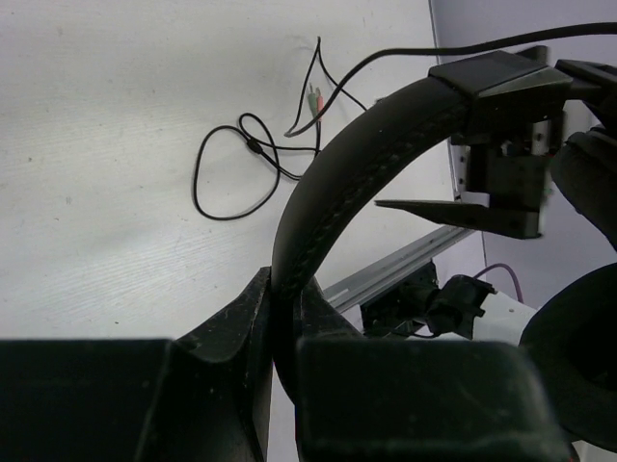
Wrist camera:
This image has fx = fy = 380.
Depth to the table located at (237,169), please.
45 cm.
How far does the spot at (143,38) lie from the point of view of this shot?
38 cm.
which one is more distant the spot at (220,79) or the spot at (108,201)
The spot at (220,79).
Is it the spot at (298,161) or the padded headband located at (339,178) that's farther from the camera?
The spot at (298,161).
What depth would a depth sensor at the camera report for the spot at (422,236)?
70 cm.
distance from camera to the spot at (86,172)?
35 cm.
